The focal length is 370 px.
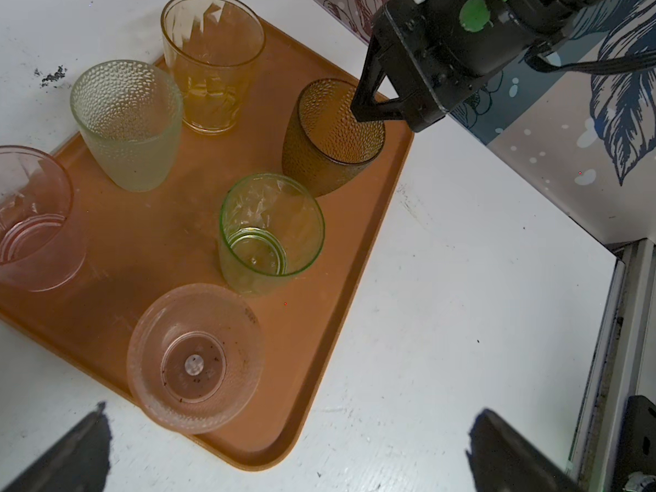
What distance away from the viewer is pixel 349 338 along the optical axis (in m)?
0.328

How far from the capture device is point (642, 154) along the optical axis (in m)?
0.461

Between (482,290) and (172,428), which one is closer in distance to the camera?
(172,428)

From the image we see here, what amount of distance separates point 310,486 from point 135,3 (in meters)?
0.474

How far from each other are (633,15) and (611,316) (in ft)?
0.976

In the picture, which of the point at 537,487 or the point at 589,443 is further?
the point at 589,443

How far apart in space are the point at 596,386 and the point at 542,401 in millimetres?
78

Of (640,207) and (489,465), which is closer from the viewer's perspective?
(489,465)

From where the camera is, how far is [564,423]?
375 millimetres

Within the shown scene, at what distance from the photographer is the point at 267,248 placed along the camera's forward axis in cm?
32.3

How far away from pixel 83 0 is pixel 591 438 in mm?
650

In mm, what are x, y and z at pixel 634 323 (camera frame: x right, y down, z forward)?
(337, 78, 457)

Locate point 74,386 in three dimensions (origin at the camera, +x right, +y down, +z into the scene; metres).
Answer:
(-0.173, 0.089, 0.242)

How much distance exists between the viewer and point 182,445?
0.836 ft

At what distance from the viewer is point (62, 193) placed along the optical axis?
0.754 ft

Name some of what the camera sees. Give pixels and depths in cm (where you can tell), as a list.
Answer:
- tray [164,248]: 29.2 cm
- dark brown tumbler [326,152]

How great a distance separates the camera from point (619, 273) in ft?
1.651

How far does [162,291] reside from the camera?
0.280m
